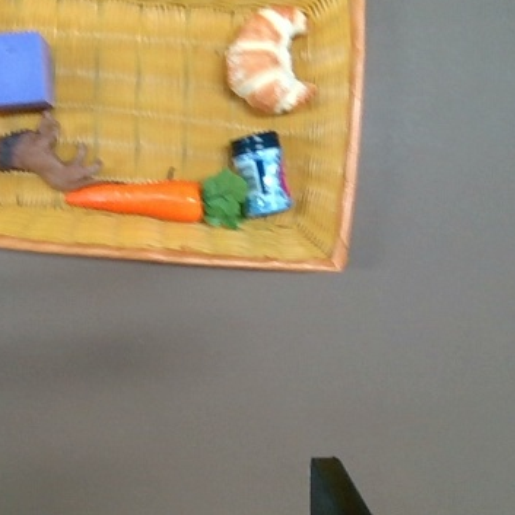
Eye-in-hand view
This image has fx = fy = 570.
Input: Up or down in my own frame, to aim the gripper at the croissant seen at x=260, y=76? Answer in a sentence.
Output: For pointing at the croissant seen at x=260, y=76, the required vertical shift in the tool frame is up.
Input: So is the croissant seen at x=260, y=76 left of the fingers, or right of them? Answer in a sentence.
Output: Relative to my fingers, the croissant seen at x=260, y=76 is on my right.
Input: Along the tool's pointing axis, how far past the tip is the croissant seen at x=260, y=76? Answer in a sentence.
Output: Measured along the approach axis, the fingertips are short of the croissant seen at x=260, y=76 by 15.4 inches.
